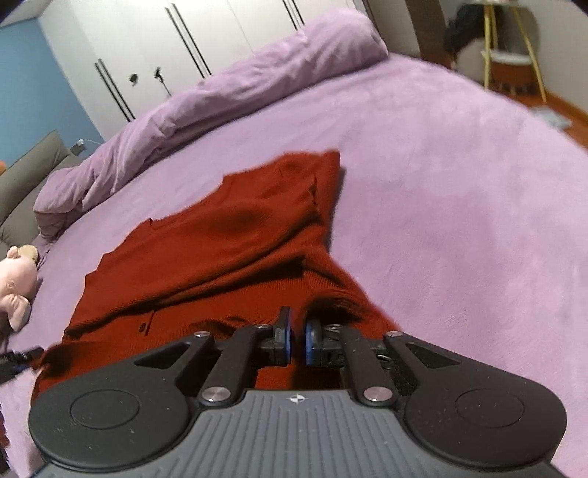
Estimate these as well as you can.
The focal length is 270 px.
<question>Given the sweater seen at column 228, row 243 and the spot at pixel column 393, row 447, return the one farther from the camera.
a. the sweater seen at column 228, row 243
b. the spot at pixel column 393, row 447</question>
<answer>a</answer>
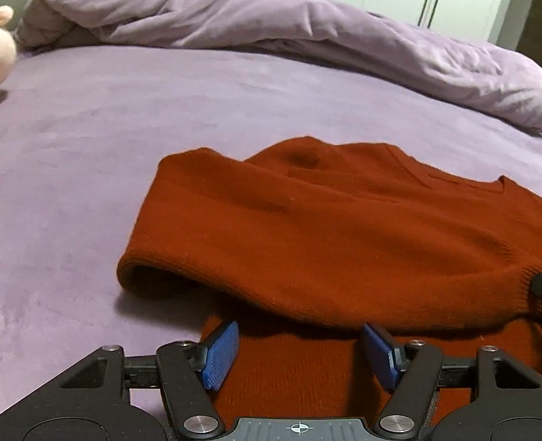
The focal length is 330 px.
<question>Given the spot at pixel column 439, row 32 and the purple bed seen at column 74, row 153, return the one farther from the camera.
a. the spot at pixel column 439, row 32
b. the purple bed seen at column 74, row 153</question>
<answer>a</answer>
